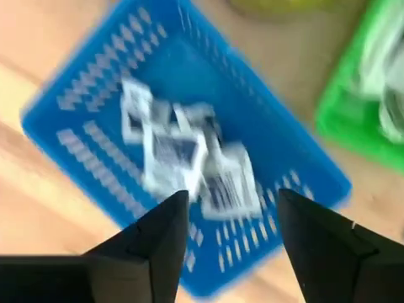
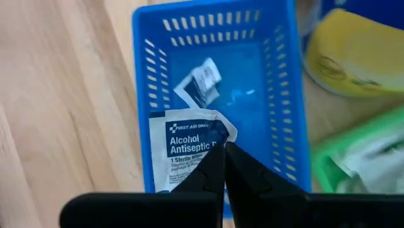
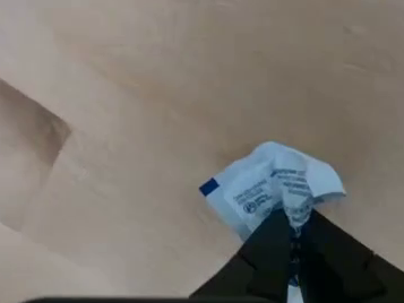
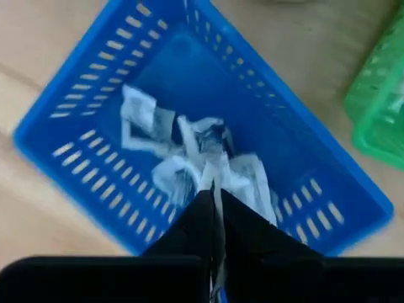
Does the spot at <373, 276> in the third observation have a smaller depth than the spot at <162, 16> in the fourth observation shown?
yep
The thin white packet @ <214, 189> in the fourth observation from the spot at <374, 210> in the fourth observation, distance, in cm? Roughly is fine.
8 cm
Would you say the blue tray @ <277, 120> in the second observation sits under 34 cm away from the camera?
yep
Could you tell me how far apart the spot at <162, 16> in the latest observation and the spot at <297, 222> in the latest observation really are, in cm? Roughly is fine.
13 cm
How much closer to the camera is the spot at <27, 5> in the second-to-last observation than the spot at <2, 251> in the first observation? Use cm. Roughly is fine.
14 cm
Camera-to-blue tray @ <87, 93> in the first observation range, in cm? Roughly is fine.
17 cm
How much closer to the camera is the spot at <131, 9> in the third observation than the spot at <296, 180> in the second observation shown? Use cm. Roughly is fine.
6 cm
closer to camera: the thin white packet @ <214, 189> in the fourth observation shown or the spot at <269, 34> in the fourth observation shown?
the thin white packet @ <214, 189> in the fourth observation shown
